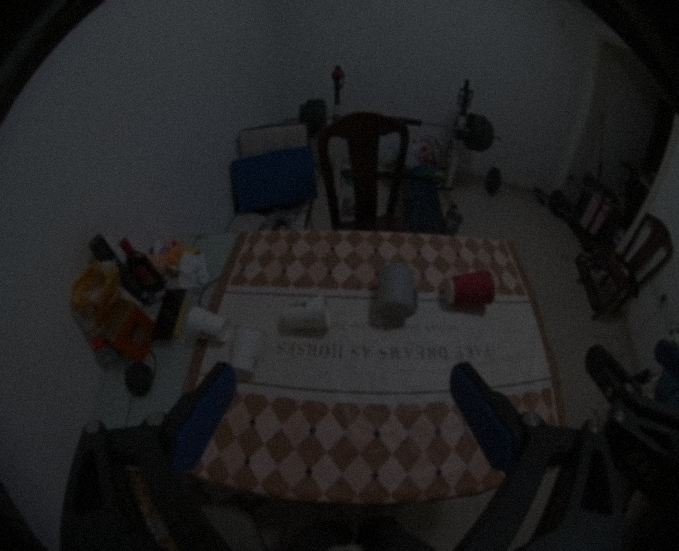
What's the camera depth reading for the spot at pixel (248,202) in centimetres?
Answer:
123.9
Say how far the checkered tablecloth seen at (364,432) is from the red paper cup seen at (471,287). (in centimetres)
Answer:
37.2
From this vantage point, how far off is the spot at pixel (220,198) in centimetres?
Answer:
108.4
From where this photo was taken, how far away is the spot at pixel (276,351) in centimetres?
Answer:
51.4
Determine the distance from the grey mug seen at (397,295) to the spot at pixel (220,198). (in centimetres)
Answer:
99.2
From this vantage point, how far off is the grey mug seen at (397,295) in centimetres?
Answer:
50.7
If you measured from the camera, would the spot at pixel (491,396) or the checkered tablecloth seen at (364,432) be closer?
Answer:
spot at pixel (491,396)
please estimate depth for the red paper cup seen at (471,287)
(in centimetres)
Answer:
52.4
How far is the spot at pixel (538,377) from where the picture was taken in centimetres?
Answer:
44.3
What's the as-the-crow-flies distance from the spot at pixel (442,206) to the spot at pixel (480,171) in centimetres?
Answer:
79.9
